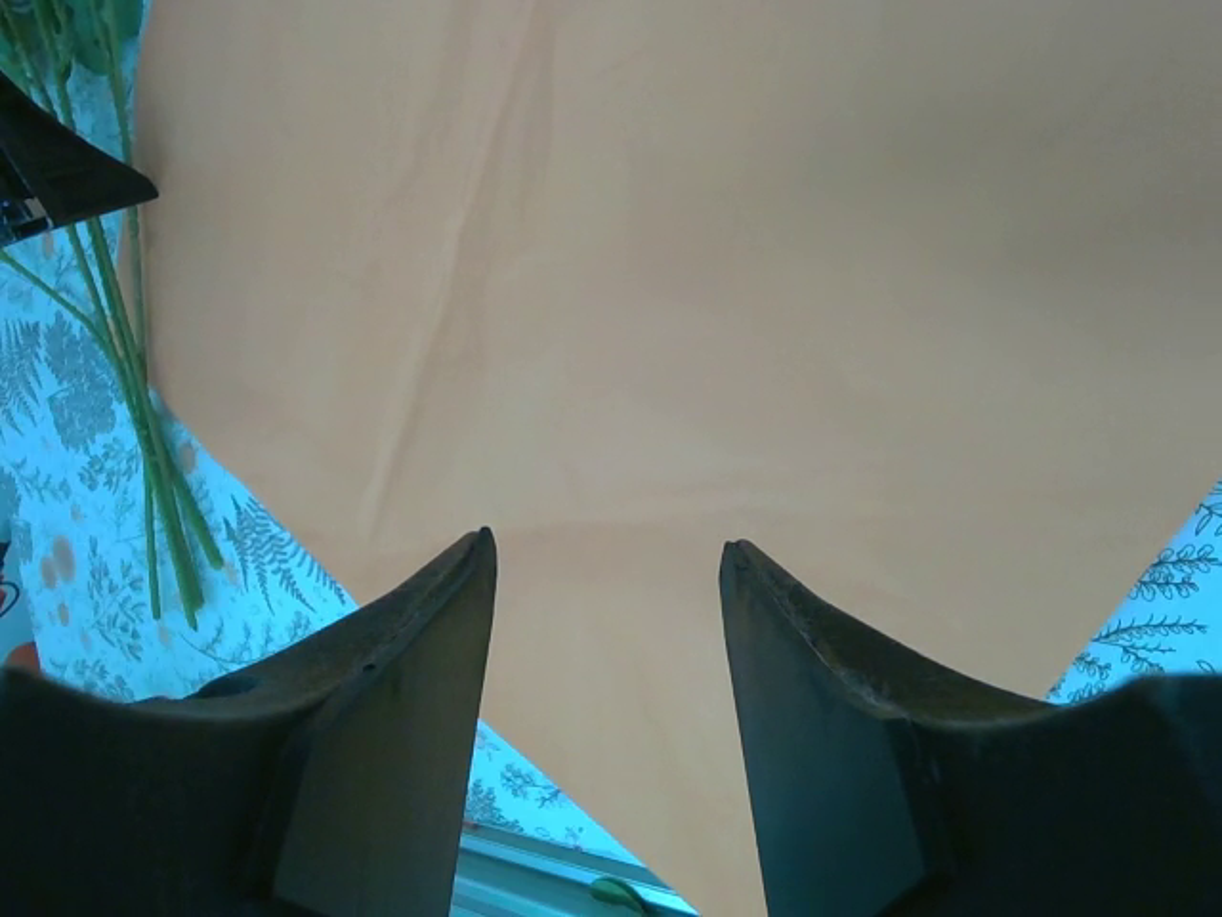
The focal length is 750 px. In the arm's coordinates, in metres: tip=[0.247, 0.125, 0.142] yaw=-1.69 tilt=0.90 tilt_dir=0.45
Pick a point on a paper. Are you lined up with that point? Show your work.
Paper: at (631, 285)
Where the gripper would land if it went straight down: (827, 467)
Gap right in the picture ≈ -0.077 m
Gap up in the picture ≈ 0.063 m
Picture right, in the arm's axes = (cos(yaw), sin(yaw)) = (cos(-1.69), sin(-1.69)) = (-0.119, -0.993)
Picture up, in the arm's axes = (-sin(yaw), cos(yaw)) = (0.993, -0.119)
Move = gap right * picture right + gap up * picture up = -0.077 * (-0.119, -0.993) + 0.063 * (0.993, -0.119) = (0.072, 0.069) m
Target = tip + move = (0.247, 0.125) + (0.072, 0.069) = (0.319, 0.194) m
Distance to move = sqrt(0.072^2 + 0.069^2) = 0.100 m
Lined up (within 0.02 m)? 0.100 >= 0.02, so no
